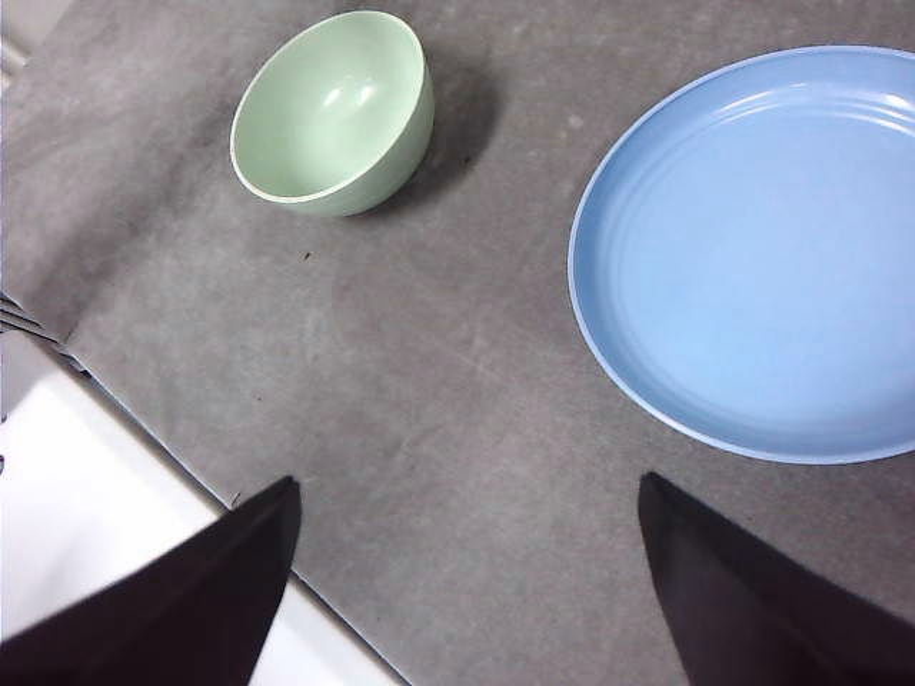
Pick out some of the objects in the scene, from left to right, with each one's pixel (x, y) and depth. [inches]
1. light green bowl: [340, 116]; 17.8 in
2. blue plate: [742, 257]; 12.3 in

